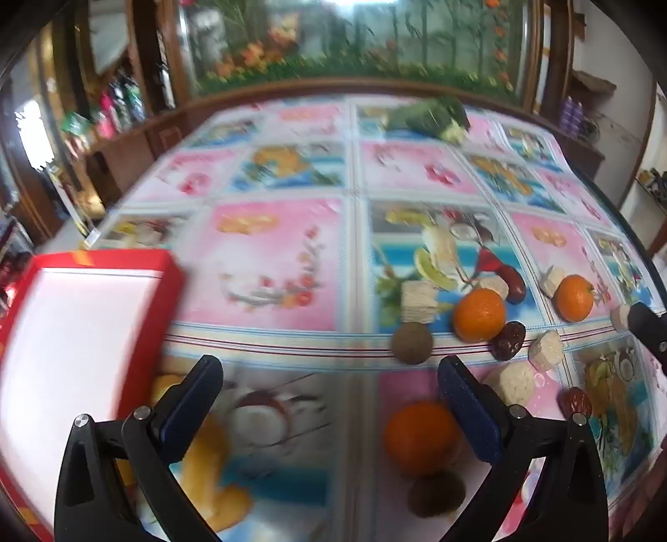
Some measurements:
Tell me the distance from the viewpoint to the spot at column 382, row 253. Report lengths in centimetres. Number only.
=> 16.7
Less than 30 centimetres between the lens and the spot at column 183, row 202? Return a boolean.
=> true
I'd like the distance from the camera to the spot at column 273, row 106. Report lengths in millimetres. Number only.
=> 408
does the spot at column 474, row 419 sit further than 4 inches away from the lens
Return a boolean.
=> false
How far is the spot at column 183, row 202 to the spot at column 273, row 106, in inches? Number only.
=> 12.5
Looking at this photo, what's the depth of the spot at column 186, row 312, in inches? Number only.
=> 5.7
